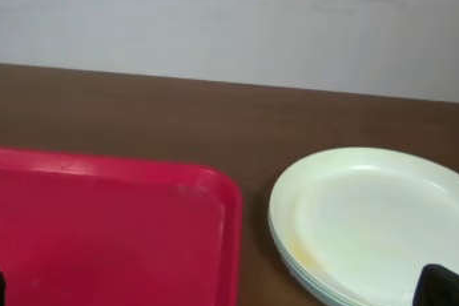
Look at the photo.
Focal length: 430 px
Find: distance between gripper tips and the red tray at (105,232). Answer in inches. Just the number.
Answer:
10.7
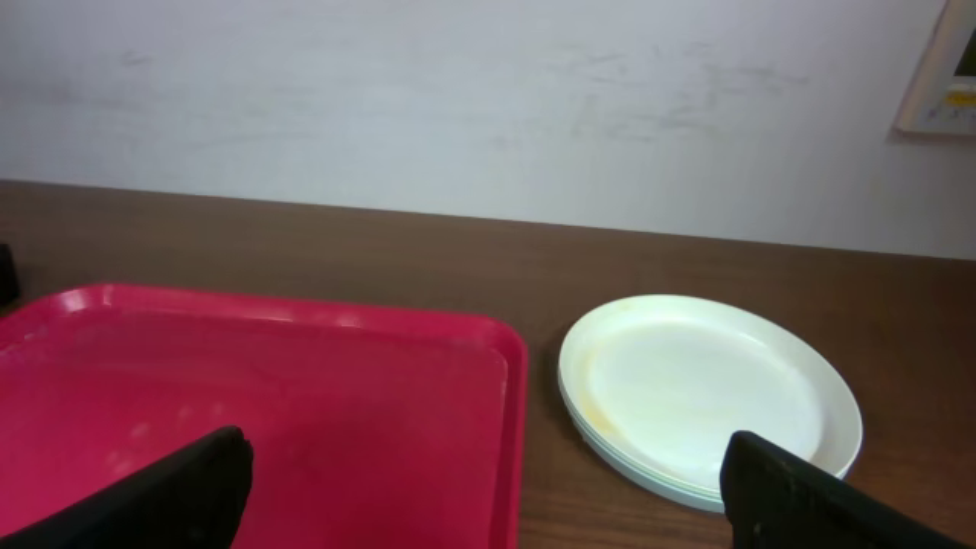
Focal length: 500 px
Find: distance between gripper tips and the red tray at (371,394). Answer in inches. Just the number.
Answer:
10.6
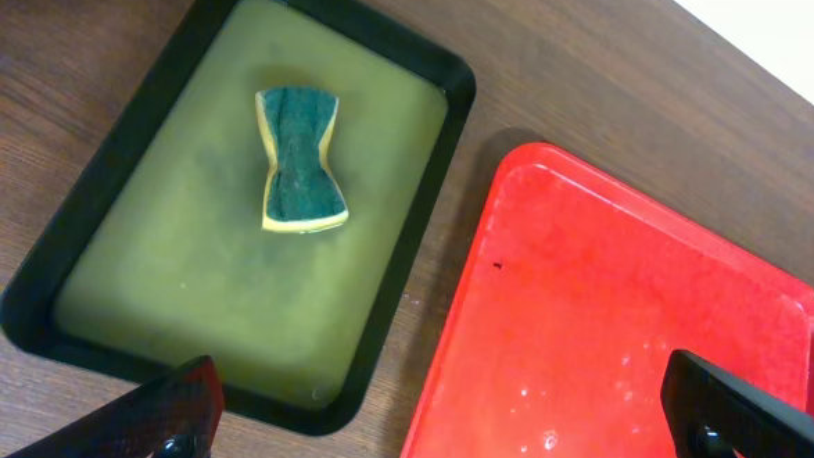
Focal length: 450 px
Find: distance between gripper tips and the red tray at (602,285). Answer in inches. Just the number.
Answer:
12.8
